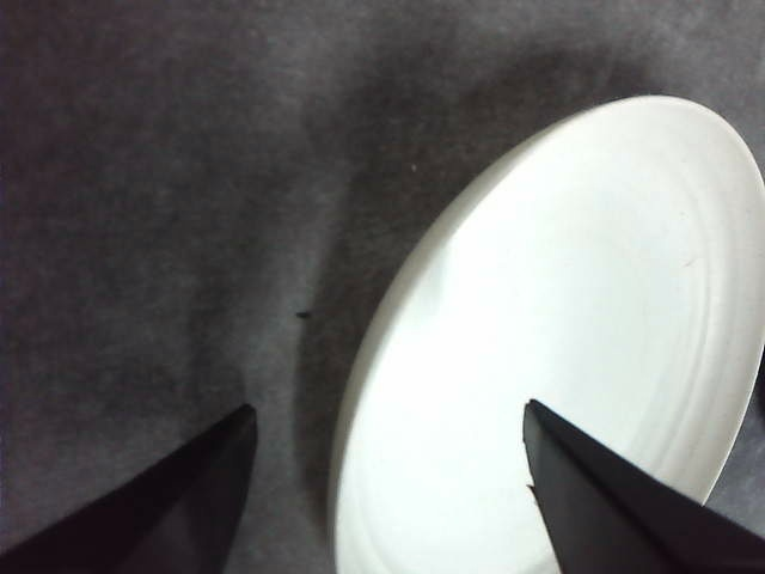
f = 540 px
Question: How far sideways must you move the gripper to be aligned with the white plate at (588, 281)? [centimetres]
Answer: 7.0 cm right.

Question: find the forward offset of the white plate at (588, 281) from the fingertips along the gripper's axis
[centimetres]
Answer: 8.0 cm.

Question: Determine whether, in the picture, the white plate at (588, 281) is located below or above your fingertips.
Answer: Above.

